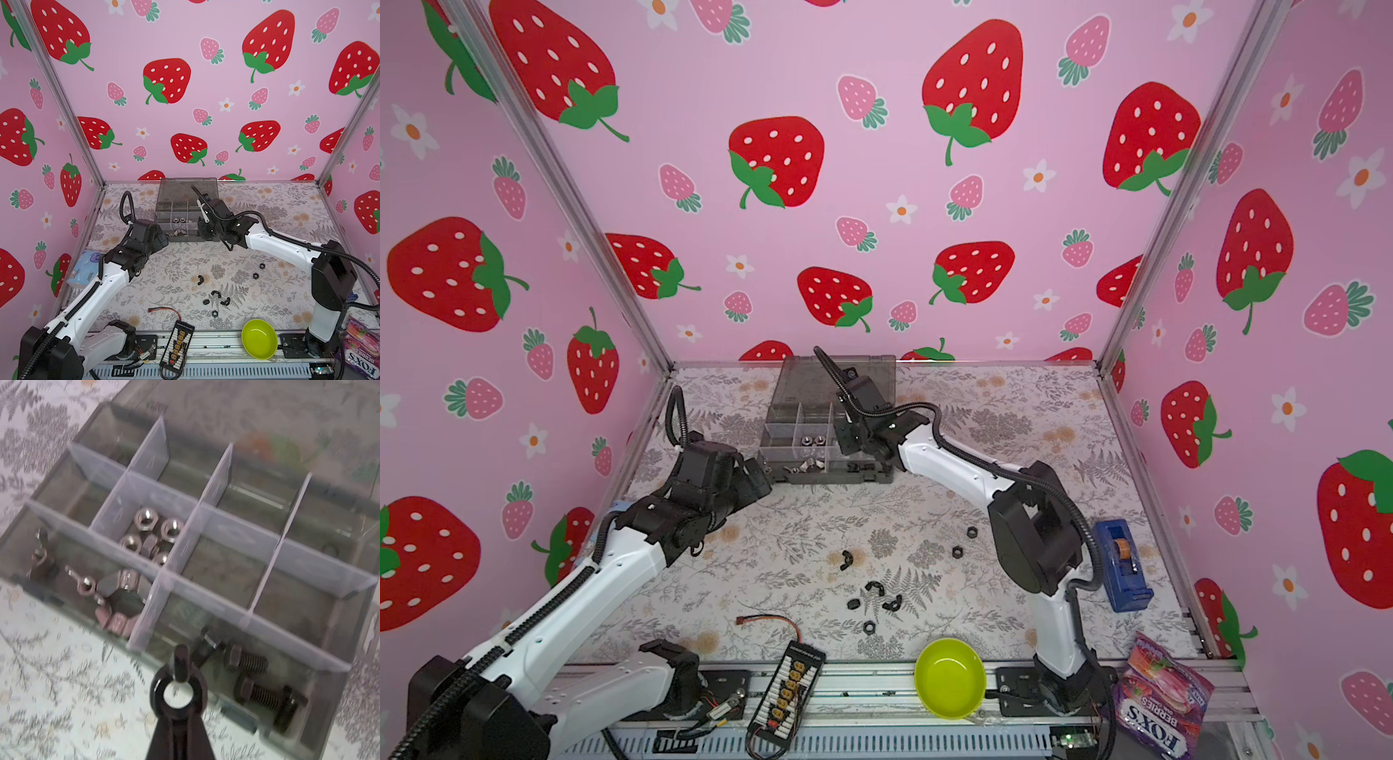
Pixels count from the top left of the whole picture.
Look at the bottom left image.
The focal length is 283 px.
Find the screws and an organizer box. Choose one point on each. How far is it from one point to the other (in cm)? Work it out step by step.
Screws: at (250, 663), depth: about 22.9 cm
Organizer box: at (301, 747), depth: about 19.3 cm
Difference across the image: about 5.0 cm
Depth difference = 22.9 - 19.3 = 3.6 cm
Distance = sqrt(difference across the image^2 + depth difference^2) = sqrt(5.0^2 + 3.6^2) = 6.2 cm
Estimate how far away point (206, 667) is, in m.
0.246
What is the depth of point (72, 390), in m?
0.377
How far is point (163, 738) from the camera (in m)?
0.081
